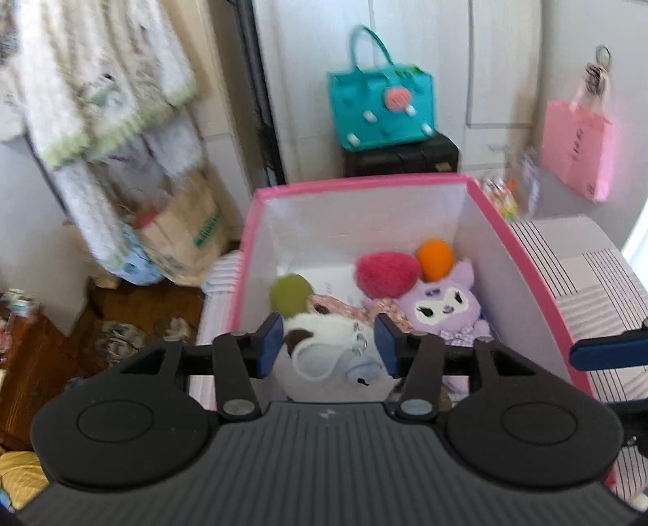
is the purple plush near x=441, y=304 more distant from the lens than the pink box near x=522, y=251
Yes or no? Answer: yes
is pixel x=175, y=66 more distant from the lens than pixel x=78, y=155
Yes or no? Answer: yes
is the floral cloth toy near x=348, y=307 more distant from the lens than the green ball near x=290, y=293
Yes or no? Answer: no
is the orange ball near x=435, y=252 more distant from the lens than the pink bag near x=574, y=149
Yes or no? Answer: no
